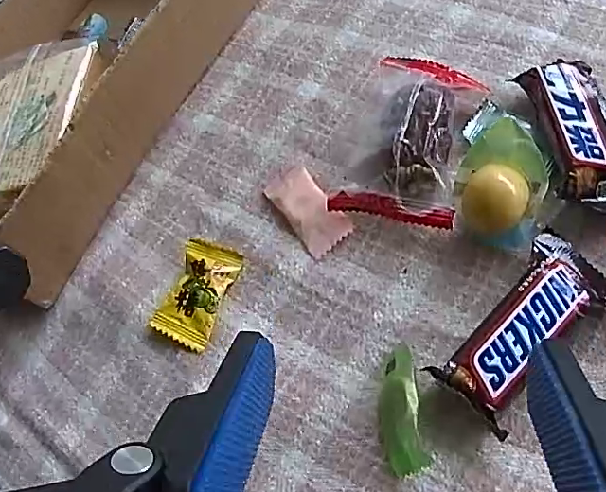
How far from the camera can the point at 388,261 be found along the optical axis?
0.784ft

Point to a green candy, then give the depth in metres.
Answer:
[401, 424], 0.192 metres

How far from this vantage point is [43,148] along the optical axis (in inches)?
11.20

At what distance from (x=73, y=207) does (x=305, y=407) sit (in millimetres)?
147

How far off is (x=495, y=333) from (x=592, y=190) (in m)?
0.074

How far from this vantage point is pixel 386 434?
0.657ft

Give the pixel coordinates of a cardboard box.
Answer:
(165, 85)

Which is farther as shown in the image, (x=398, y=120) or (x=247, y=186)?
(x=247, y=186)

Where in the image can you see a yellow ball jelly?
[495,190]

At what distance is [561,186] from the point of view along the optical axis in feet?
0.694

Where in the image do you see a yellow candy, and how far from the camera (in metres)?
[193,295], 0.251 metres

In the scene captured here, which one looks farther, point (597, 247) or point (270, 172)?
point (270, 172)

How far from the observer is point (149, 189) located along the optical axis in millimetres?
301

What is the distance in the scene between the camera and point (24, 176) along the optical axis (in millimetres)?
279

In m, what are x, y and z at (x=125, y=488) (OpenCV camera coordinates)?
(-0.026, 0.034, 0.075)

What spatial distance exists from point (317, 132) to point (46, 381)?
7.20 inches

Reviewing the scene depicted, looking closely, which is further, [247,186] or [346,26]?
[346,26]

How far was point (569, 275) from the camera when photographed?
197 millimetres

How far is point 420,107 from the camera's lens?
0.766 ft

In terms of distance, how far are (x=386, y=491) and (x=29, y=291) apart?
0.191 m

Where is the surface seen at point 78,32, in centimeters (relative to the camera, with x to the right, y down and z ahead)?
(-17.1, -15.1, 38.8)

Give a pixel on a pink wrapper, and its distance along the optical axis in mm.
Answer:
(309, 205), 257 mm
